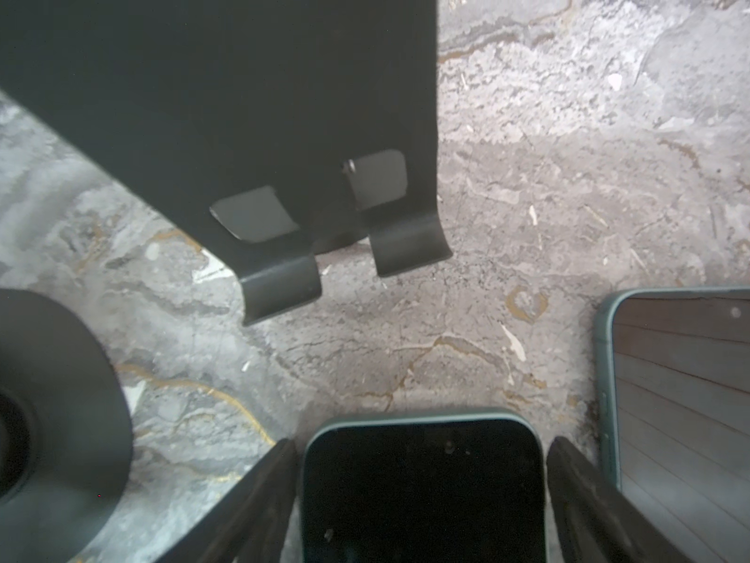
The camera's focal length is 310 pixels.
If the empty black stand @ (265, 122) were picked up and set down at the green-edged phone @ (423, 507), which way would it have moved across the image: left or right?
right
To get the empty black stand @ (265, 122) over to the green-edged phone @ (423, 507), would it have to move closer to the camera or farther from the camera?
farther
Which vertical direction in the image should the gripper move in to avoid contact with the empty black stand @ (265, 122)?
down
